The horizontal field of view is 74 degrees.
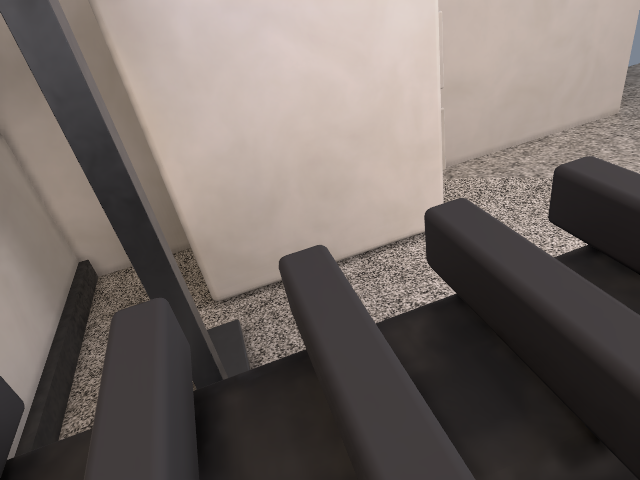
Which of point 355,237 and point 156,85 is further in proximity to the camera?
point 355,237

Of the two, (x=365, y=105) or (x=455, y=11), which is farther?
(x=455, y=11)

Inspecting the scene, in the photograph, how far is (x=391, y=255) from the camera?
6.677 feet

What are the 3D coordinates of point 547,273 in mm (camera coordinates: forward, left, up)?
(175, -93, -14)

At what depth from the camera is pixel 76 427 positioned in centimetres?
152.0

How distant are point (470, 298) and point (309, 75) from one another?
1.529m

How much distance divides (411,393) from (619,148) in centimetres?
299.4

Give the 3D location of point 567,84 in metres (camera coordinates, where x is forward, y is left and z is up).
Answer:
(2.687, -1.563, 0.982)

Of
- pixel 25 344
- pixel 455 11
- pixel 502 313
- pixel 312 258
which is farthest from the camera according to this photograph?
pixel 455 11

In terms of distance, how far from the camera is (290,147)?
1706 millimetres

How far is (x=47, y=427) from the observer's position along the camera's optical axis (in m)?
1.448

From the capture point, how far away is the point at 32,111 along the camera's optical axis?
189.6cm

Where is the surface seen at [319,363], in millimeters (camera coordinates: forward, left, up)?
(161, 0, -47)

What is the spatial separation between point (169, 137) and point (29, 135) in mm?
871

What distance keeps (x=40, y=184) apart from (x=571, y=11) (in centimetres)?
301.4

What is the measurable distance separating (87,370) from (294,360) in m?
1.866

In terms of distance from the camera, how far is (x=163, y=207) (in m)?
2.282

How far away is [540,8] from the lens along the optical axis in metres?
2.388

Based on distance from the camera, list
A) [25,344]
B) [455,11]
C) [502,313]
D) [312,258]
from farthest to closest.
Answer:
[455,11] → [25,344] → [312,258] → [502,313]

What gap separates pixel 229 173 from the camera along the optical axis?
168.1 cm

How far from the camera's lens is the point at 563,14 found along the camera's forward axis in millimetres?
2448

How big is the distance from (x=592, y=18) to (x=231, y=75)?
229.0cm

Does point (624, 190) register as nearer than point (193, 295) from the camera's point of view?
Yes
